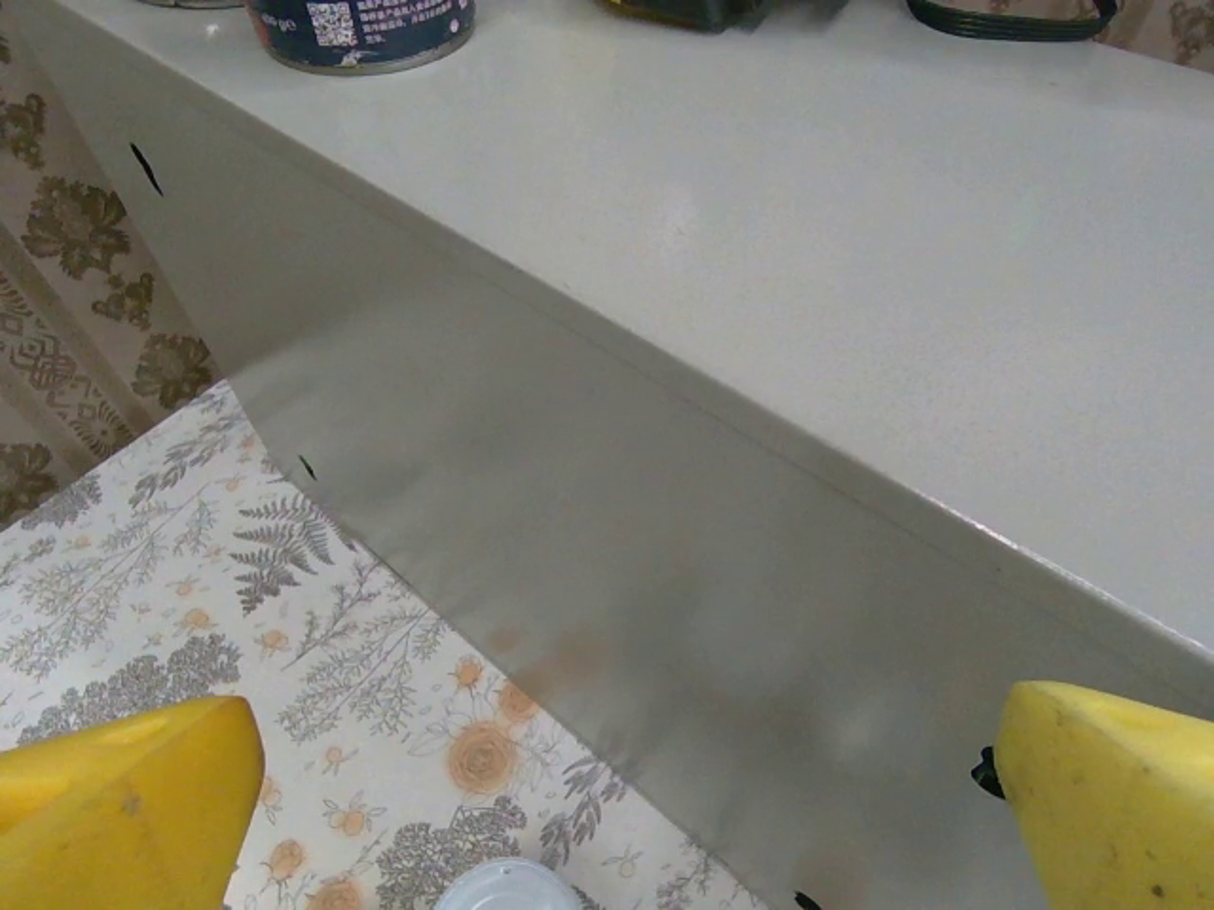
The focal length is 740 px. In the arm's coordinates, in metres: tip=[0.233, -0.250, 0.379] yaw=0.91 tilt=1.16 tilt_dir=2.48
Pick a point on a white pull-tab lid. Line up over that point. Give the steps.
White pull-tab lid: at (503, 882)
Where the gripper would land: (628, 758)
Error right in the image ≈ -0.059 m
Error up in the image ≈ 0.039 m, ignoring height (the point only appears below the landing spot because of the viewpoint)
Image right, in the arm's axes = (cos(yaw), sin(yaw)) = (cos(0.91), sin(0.91)) = (0.614, 0.790)
Image up, in the arm's axes = (-sin(yaw), cos(yaw)) = (-0.790, 0.614)
Move = error right × image right + error up × image up = -0.059 × (0.614, 0.790) + 0.039 × (-0.790, 0.614) = (-0.067, -0.023) m
Target = tip + move = (0.233, -0.250) + (-0.067, -0.023) = (0.166, -0.273) m
Length of the move = √((-0.067)² + (-0.023)²) = 0.071 m
Lined up before moving (within 0.02 m)? 0.071 ≥ 0.02, so no
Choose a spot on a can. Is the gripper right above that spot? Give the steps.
Can: at (317, 36)
Where the gripper would land: (628, 758)
Error right in the image ≈ -0.090 m
Error up in the image ≈ 0.206 m
Image right, in the arm's axes = (cos(yaw), sin(yaw)) = (cos(0.91), sin(0.91)) = (0.614, 0.790)
Image up, in the arm's axes = (-sin(yaw), cos(yaw)) = (-0.790, 0.614)
Move = error right × image right + error up × image up = -0.090 × (0.614, 0.790) + 0.206 × (-0.790, 0.614) = (-0.218, 0.055) m
Target = tip + move = (0.233, -0.250) + (-0.218, 0.055) = (0.015, -0.195) m
Length of the move = √((-0.218)² + 0.055²) = 0.225 m
Lined up (within 0.02 m)? 0.225 ≥ 0.02, so no
